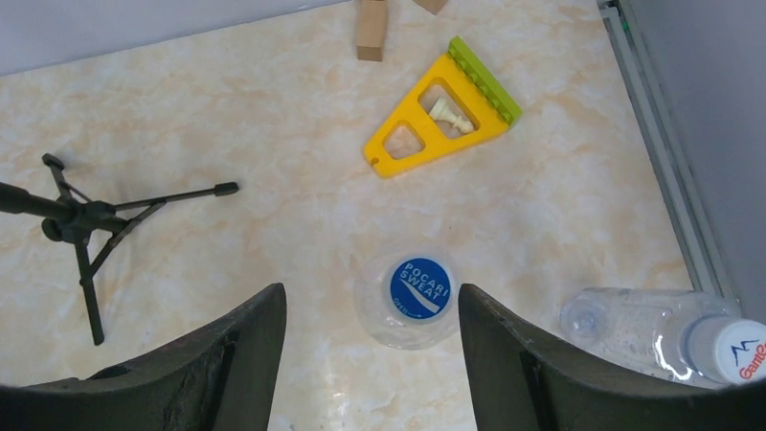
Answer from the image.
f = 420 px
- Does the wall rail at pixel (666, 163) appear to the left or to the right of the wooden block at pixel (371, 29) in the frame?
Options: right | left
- right
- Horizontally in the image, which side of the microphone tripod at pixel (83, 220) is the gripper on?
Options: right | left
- right
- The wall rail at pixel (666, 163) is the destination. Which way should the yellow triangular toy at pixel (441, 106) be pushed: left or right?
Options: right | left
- right
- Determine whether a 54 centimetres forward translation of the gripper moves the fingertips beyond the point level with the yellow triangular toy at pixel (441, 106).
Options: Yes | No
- Yes
